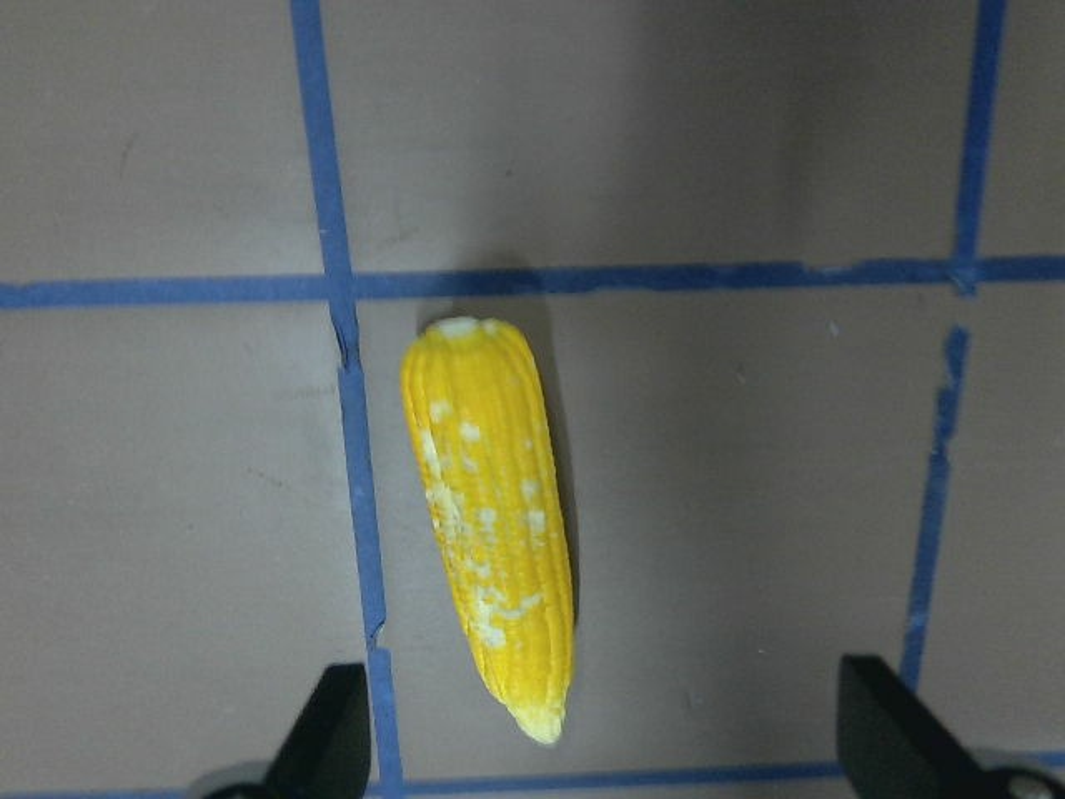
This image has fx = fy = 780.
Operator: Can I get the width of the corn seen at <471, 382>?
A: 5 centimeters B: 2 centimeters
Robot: A
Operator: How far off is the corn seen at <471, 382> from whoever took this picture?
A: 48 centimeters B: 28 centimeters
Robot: B
